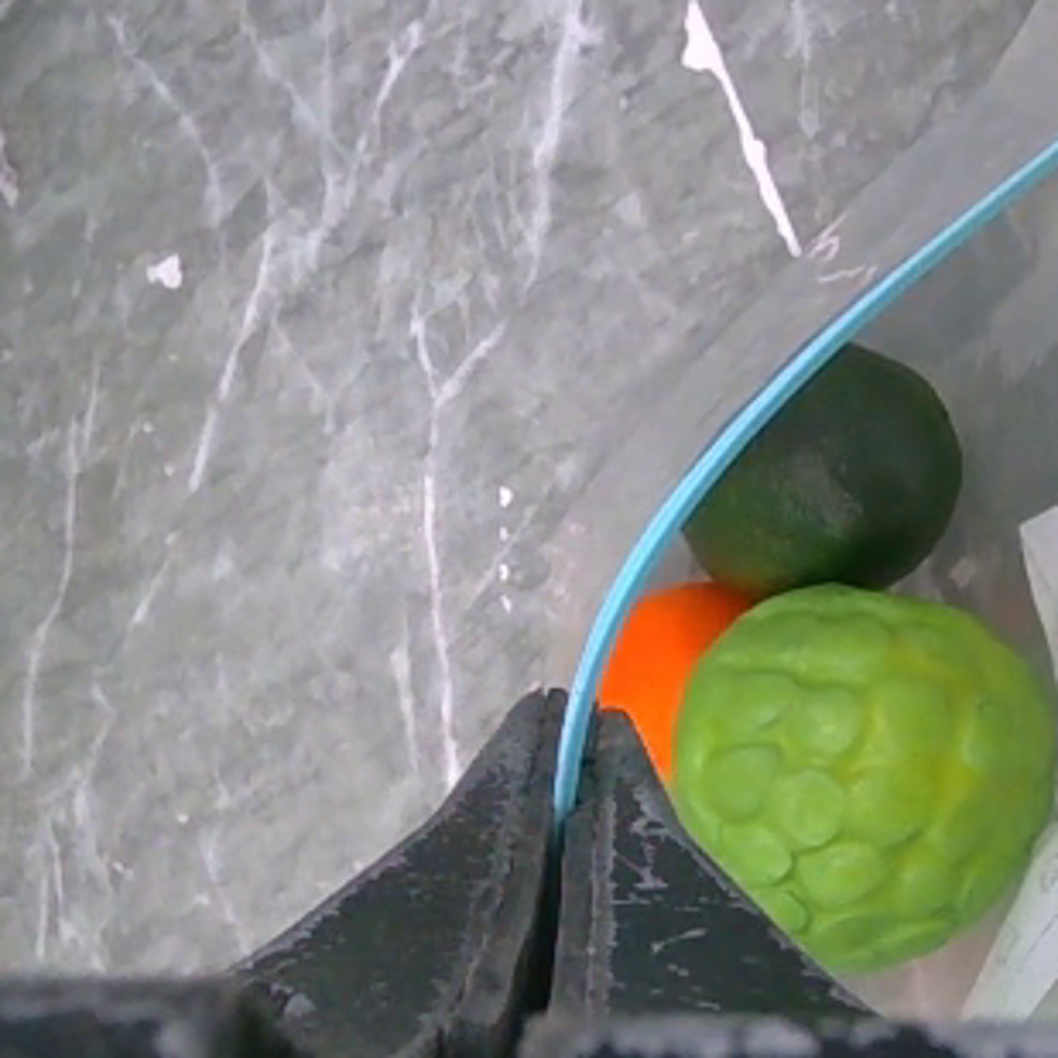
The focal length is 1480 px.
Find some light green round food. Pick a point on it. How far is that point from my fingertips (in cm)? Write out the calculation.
Where the fingertips would meet: at (579, 731), depth ≈ 14.9 cm
Light green round food: at (871, 720), depth ≈ 25.5 cm
Forward = object depth − fingertip depth = 25.5 − 14.9 = 10.6 cm
Right of the fingertips ≈ 4.6 cm
Down from the fingertips ≈ 1.1 cm
Total distance = √(forward² + right² + down²) = √(10.6² + 4.6² + 1.1²) = 11.6 cm
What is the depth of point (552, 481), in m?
0.411
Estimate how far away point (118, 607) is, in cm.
45.0
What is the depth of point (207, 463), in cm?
44.5
